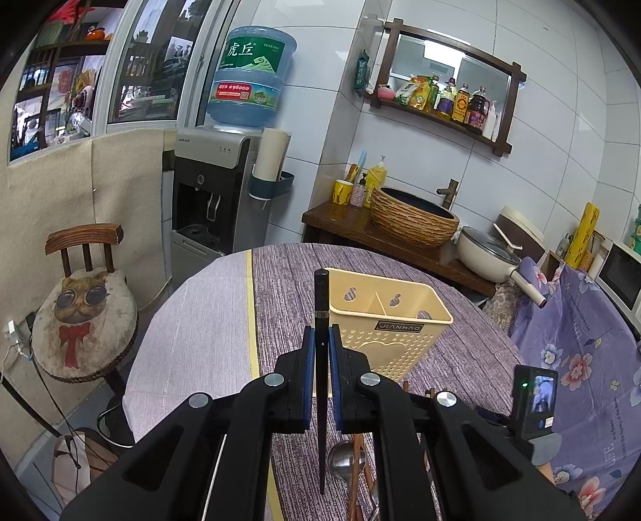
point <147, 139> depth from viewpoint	59 centimeters.
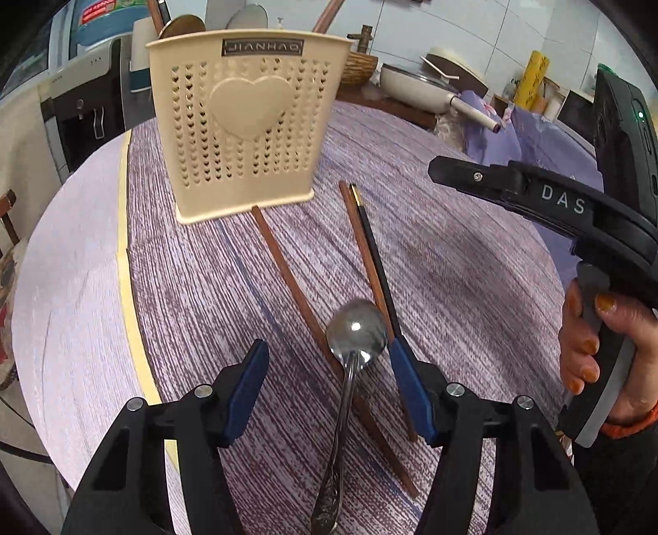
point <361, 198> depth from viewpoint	25 centimeters.
